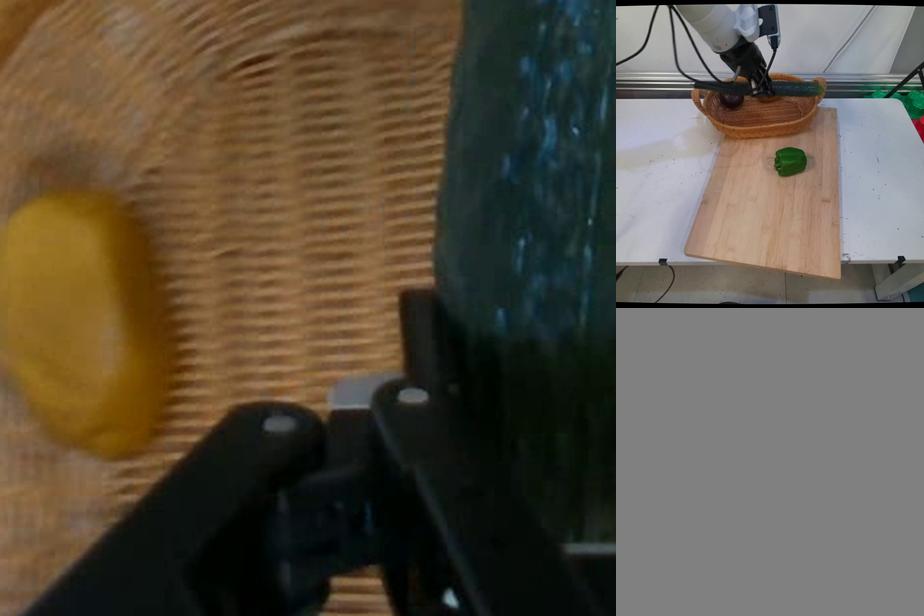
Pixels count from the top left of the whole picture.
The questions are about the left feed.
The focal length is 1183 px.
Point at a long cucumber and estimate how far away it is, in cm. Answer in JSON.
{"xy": [589, 73], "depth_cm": 15.0}
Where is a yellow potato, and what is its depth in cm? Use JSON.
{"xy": [81, 317], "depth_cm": 37.8}
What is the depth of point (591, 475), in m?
0.160
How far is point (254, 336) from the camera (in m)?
0.409
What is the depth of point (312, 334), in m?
0.399
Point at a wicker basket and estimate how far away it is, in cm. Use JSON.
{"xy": [281, 73], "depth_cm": 42.1}
